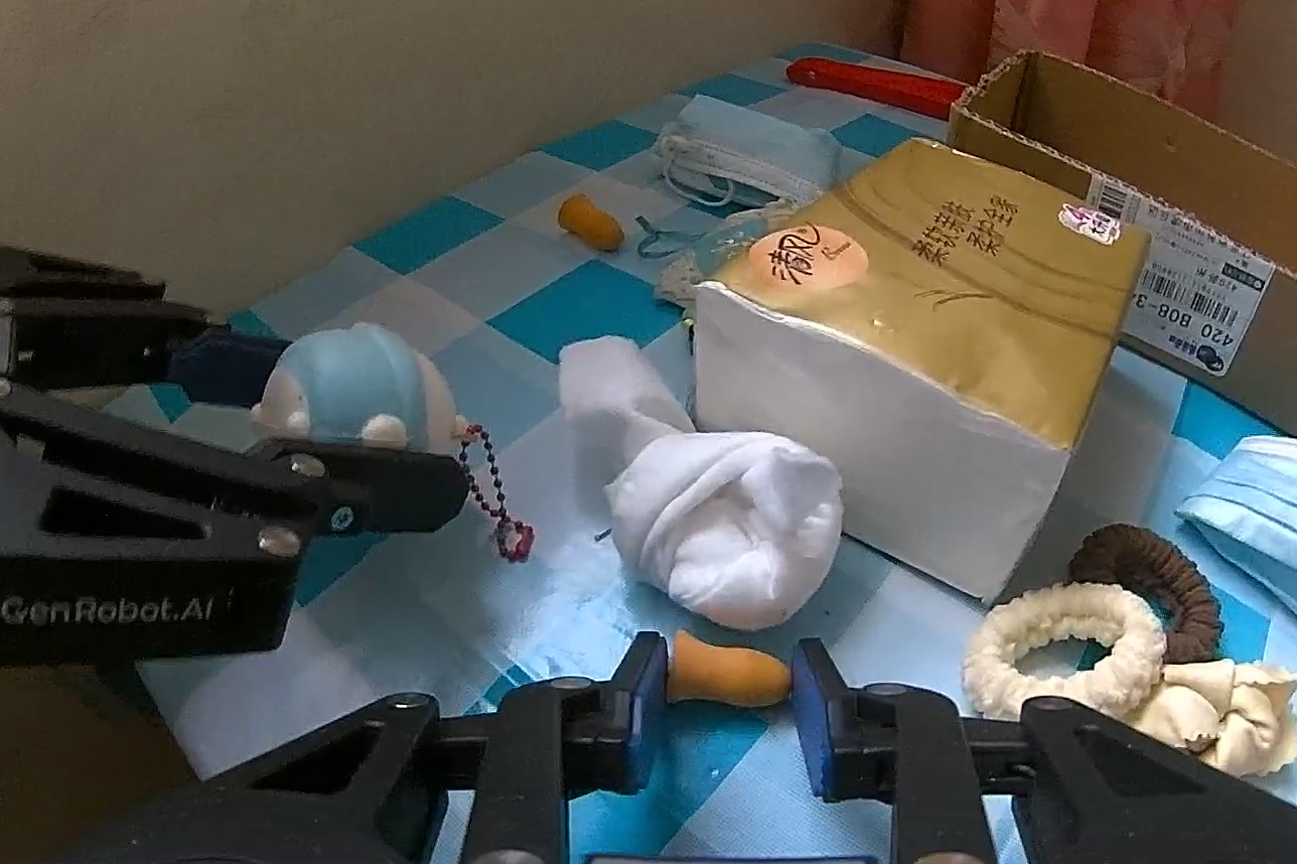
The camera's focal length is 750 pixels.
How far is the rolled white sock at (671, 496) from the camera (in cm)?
17.9
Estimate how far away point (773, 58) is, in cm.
48.4
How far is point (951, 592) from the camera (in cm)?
19.0
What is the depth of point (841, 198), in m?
0.205
